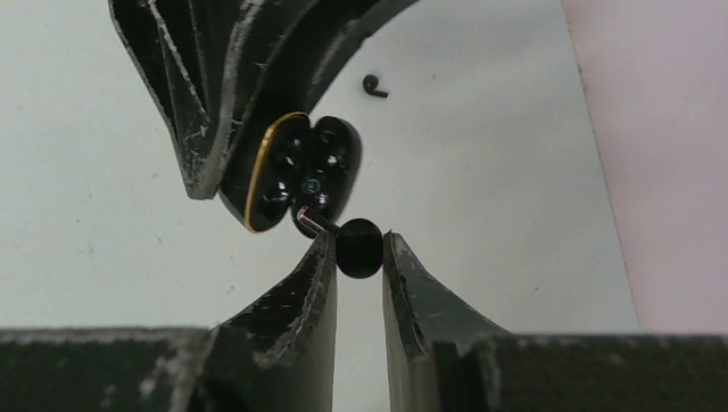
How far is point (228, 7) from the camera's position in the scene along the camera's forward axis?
0.482 ft

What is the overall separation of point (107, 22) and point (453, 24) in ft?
1.119

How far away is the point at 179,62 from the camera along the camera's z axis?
0.162 m

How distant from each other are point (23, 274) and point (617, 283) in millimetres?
676

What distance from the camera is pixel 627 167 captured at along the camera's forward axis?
25.59 inches

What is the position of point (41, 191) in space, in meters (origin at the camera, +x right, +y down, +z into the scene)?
(-0.220, -0.010, 0.331)

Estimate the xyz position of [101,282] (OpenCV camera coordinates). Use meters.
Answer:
(-0.188, 0.055, 0.350)

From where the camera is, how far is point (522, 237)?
0.577 m

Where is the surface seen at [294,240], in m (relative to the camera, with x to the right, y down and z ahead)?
(-0.061, 0.030, 0.427)

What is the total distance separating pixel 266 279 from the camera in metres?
0.414

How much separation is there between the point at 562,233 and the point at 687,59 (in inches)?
9.66

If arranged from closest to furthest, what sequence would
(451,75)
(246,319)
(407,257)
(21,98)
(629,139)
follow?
(246,319)
(407,257)
(21,98)
(451,75)
(629,139)

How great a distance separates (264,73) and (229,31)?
0.017m

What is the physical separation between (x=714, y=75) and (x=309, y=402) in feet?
2.101

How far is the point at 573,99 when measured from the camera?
2.082 ft

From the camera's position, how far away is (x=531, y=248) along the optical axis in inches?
23.02

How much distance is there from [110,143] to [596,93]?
58.7 cm

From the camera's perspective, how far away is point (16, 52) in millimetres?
322

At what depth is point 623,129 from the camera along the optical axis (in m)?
0.636

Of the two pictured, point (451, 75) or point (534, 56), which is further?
point (534, 56)

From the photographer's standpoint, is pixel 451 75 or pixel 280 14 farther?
pixel 451 75

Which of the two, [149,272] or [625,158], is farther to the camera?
[625,158]

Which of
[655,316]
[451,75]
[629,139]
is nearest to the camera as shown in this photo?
[451,75]
